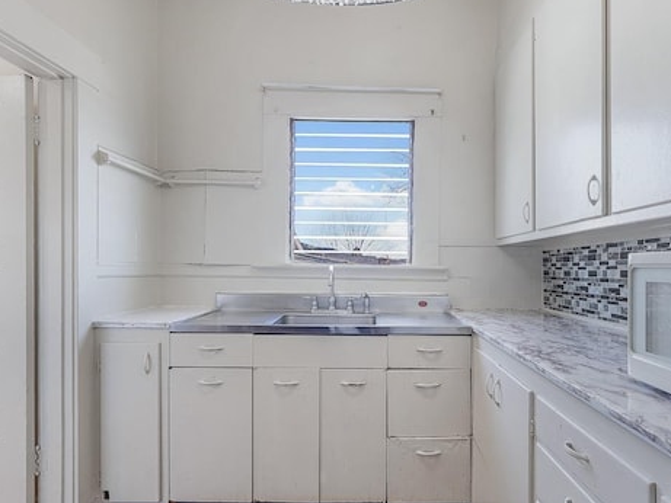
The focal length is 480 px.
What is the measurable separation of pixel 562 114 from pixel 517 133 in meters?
0.55

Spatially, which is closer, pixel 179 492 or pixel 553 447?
pixel 553 447

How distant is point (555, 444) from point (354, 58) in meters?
2.35

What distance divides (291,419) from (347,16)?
2.22 metres

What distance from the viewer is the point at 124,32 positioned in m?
2.54

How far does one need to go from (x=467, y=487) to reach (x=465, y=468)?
0.29ft

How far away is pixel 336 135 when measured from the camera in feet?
9.40

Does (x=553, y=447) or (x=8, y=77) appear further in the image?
(x=8, y=77)

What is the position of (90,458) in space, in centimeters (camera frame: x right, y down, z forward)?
(-106, 91, 216)

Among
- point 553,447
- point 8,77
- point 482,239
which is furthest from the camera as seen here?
point 482,239

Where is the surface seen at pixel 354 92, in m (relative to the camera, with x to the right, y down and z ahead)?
(0.11, -0.91, 2.81)

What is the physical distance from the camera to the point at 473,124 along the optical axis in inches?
110

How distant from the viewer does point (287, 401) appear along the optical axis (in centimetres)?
217

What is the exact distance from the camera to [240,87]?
289cm

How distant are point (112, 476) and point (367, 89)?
234 cm

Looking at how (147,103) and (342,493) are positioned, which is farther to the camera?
(147,103)

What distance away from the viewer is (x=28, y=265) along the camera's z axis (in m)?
2.04

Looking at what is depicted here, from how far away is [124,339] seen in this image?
86.9 inches

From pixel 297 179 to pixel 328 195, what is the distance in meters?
0.20

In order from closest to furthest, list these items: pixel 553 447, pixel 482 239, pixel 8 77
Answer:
1. pixel 553 447
2. pixel 8 77
3. pixel 482 239

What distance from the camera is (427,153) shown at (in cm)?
280

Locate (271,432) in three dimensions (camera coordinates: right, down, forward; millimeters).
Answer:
(-284, 815, 2170)

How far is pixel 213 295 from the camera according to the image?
9.37 feet
